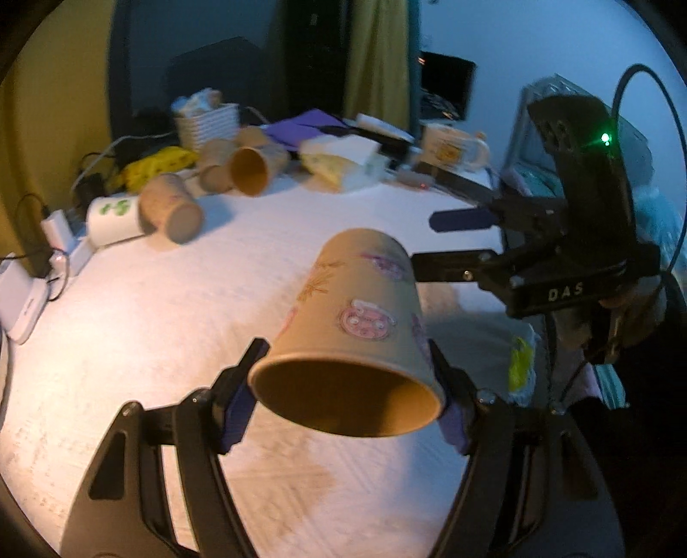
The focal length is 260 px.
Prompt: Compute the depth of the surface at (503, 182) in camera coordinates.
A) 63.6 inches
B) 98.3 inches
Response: A

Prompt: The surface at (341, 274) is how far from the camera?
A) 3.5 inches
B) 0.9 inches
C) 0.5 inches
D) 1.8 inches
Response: A

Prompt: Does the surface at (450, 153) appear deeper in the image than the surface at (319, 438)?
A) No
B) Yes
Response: B

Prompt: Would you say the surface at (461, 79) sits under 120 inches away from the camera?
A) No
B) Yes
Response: B

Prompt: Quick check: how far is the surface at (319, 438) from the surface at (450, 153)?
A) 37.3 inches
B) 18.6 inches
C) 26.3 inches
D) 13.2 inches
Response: B

